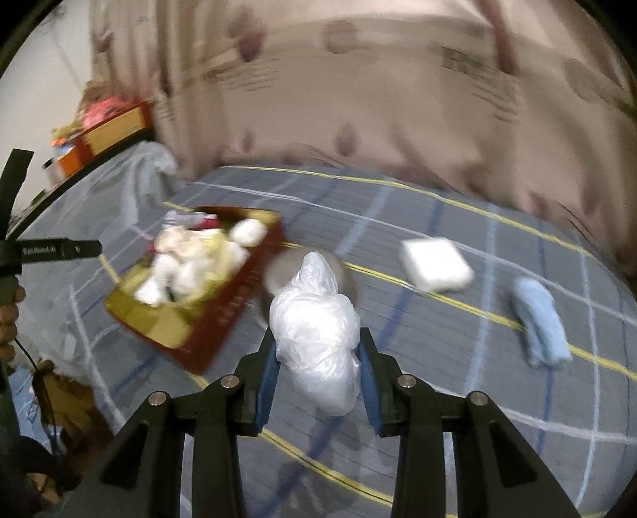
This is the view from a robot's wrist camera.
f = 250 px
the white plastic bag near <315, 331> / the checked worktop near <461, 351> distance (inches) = 7.7
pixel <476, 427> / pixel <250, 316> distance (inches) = 10.2
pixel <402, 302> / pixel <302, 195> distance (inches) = 11.6
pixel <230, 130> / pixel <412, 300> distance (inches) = 26.0
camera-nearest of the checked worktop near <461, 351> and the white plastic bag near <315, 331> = white plastic bag
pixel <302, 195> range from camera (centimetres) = 47.2
